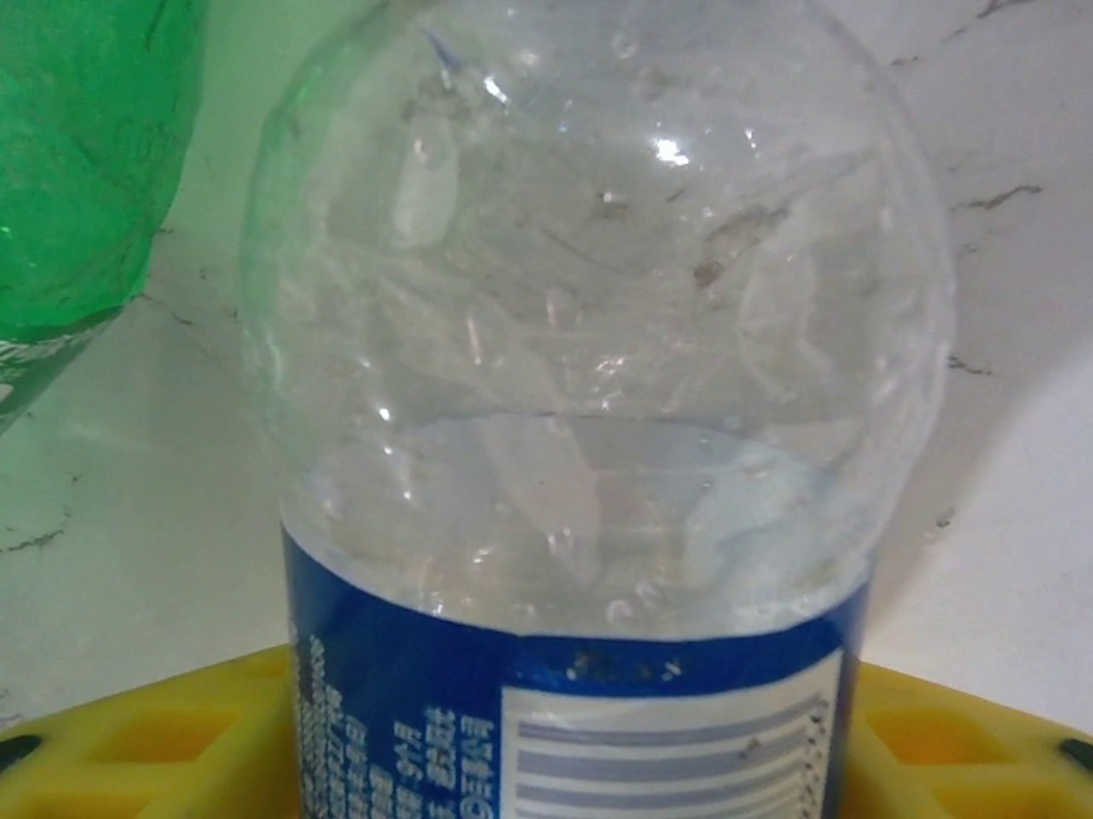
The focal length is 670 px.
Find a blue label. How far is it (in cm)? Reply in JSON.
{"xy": [431, 717], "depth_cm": 5.2}
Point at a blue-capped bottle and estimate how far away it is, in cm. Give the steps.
Position in the image: (598, 265)
Edges: (263, 409), (936, 409)
Size in the image = 936 − 263 = 673 px
Real size ≈ 9.5 cm
Depth = focal length × real size ÷ size in the image = 670 × 9.5 ÷ 673 = 9.5 cm
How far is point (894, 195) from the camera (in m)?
0.085
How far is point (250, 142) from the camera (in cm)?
8.9
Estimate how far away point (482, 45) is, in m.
0.084
